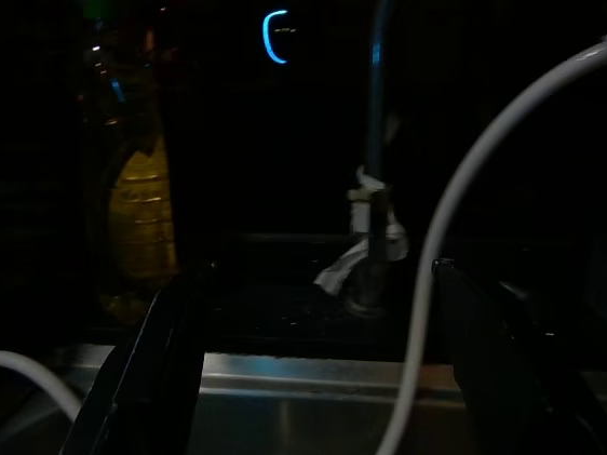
(1) Need depth of pixel [314, 395] from the camera.
A. 7.6 in B. 13.2 in C. 39.8 in D. 22.9 in
Solution: B
(2) If I'm looking through this camera, how far away is pixel [253, 454]?
A. 7.5 in B. 25.3 in C. 46.5 in D. 13.8 in
Solution: D
(3) Measure how far pixel [134, 146] and pixel [314, 395] are from each other.
A. 9.5 in B. 15.1 in C. 23.8 in
Solution: A
(4) How far off is pixel [75, 431] from whoever took this picture?
A. 3.7 in B. 5.5 in C. 1.6 in D. 2.4 in
Solution: D
(5) How far is pixel [149, 263] from me, looking through this camera?
A. 15.0 in B. 7.8 in
Solution: A
(6) What is the depth value of pixel [134, 146]?
A. 1.9 in B. 13.8 in C. 3.7 in D. 7.1 in
Solution: B
(7) Estimate the distance that separates pixel [331, 391] and pixel [318, 321].
A. 2.3 in B. 0.3 in C. 0.6 in D. 1.2 in
Solution: A
